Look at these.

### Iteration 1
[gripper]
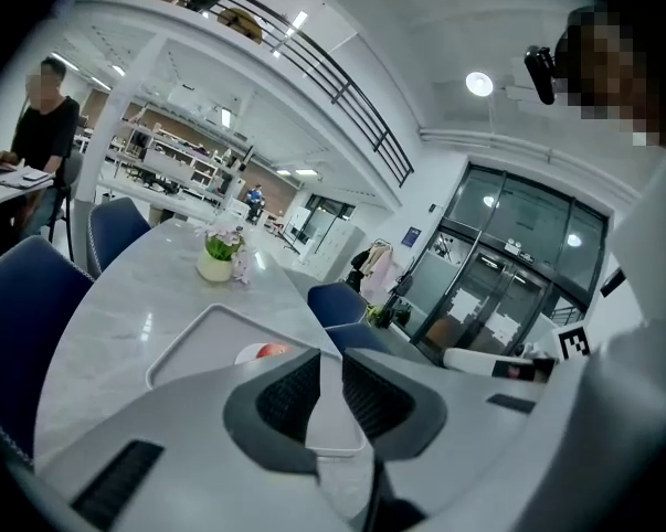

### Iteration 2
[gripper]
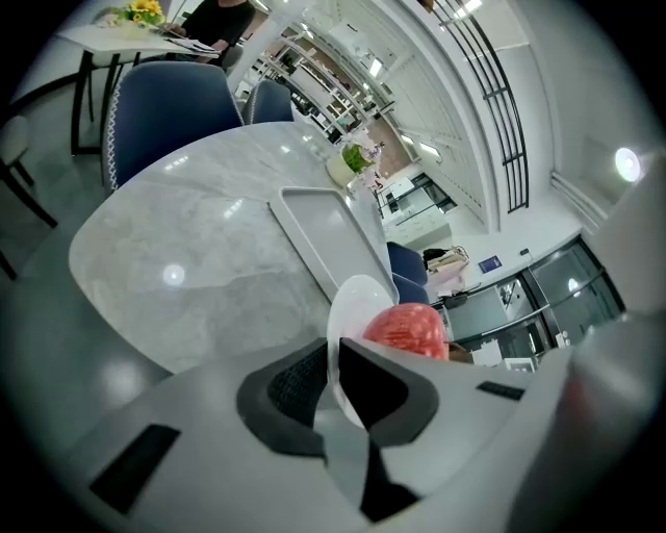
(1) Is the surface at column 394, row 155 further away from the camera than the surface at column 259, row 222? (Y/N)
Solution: Y.
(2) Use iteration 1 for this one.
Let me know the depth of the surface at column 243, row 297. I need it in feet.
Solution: 1.6ft or so.
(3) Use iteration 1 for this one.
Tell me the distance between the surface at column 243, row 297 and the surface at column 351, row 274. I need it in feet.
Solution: 10.7ft
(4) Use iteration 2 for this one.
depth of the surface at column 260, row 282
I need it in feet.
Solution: 0.6ft from the camera.
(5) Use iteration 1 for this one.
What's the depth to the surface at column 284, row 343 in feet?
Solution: It's roughly 1.3ft from the lens.
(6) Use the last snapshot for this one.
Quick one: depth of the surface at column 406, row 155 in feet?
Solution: Depth: 18.1ft.
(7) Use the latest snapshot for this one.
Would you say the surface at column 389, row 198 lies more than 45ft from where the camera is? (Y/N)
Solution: N.
